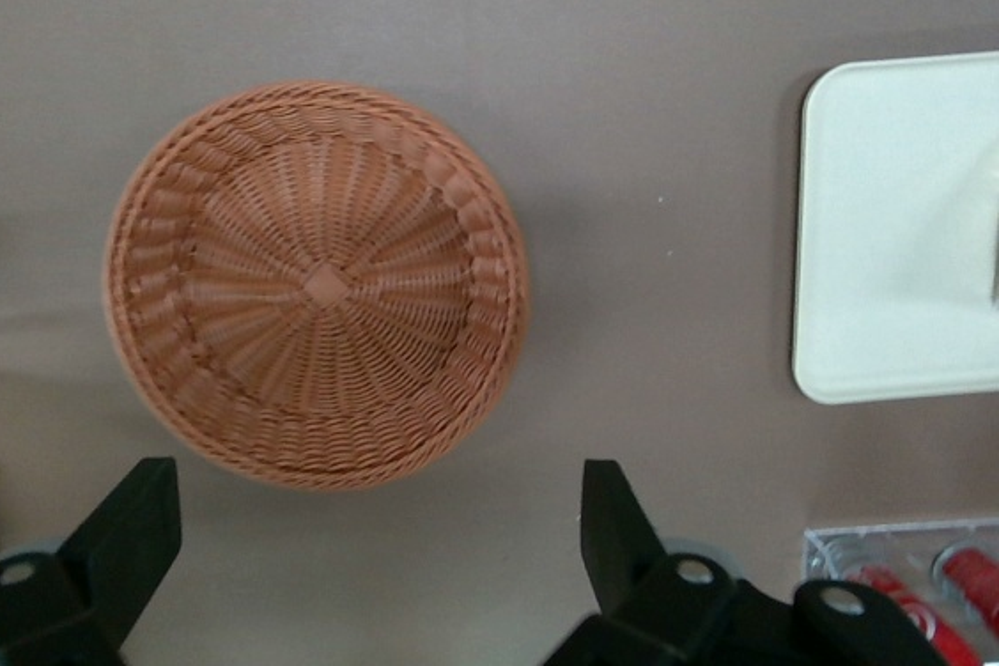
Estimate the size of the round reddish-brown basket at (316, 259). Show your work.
Actual size ≈ 29.0 cm
Edge pixels: (105, 285), (526, 285)
Apparent size = 526 − 105 = 421 px
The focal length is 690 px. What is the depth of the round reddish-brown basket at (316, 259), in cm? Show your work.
Distance from the camera = focal length × actual size / apparent size = 690 × 29.0 / 421 = 47.5 cm
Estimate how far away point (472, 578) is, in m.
0.590
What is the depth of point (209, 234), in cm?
51.0
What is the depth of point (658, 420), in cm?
56.1
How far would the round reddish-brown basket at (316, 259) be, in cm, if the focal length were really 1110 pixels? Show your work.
Distance from the camera = focal length × actual size / apparent size = 1110 × 29.0 / 421 = 76.5 cm
